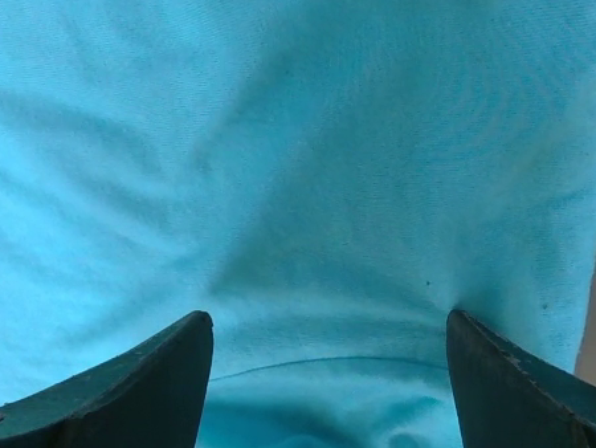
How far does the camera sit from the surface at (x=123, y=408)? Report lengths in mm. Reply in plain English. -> Measured from the camera, the surface at (x=123, y=408) is 87mm away.
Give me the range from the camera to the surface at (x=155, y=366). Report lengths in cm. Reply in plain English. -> Measured from the camera, the surface at (x=155, y=366) is 10.3cm away.
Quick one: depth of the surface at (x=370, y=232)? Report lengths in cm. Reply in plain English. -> The surface at (x=370, y=232) sits 14.4cm from the camera.
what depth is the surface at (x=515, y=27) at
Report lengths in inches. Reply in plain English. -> In camera coordinates, the surface at (x=515, y=27) has a depth of 4.5in.
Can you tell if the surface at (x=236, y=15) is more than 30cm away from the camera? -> no
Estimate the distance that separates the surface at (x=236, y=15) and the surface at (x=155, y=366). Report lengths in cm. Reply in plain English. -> As the crow flies, the surface at (x=236, y=15) to the surface at (x=155, y=366) is 8.7cm.
